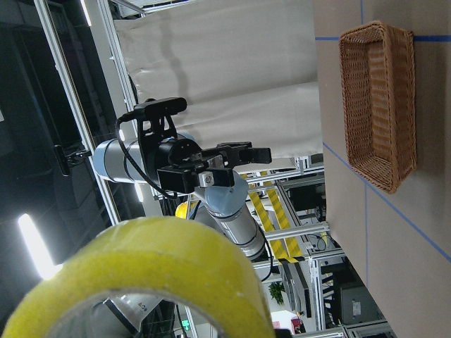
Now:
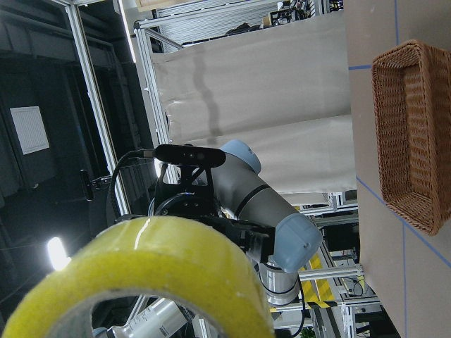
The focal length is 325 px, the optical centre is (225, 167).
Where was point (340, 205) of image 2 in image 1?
[306, 168]
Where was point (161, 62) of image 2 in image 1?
[125, 29]
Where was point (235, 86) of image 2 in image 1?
[204, 55]
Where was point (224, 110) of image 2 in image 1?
[193, 79]
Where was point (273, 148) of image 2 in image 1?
[242, 117]
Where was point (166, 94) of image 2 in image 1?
[133, 63]
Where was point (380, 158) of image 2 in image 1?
[346, 126]
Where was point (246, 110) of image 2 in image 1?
[216, 78]
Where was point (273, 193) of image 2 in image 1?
moved
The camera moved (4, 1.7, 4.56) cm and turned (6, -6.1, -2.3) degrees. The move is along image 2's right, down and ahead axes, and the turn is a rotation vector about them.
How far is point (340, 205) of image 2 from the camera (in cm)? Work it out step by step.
Match in image 1: (306, 168)
Lens distortion: small
Without the rotation = (306, 168) rotated by (-6, 6.1, 2.3) degrees = (344, 207)
Disparity in x = 344 - 340 = 4 px, too small to triangulate
Estimated depth ≈ 185.7 cm
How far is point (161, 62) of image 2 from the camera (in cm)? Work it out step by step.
Match in image 1: (125, 29)
Lens distortion: small
Without the rotation = (125, 29) rotated by (-6, 6.1, 2.3) degrees = (169, 68)
Disparity in x = 169 - 161 = 8 px, too small to triangulate
Estimated depth ≈ 174.0 cm
